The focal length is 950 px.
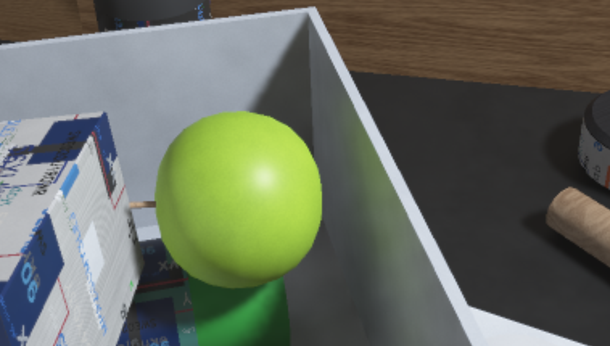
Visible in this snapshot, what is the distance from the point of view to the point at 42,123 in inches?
14.28

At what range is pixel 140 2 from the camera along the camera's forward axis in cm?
47.6

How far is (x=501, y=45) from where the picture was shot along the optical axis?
34.18 inches

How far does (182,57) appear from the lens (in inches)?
18.58

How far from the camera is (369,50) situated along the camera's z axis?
90.4cm

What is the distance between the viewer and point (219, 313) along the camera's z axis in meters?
0.404

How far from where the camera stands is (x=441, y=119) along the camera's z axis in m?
0.610

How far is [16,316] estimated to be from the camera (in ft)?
0.871
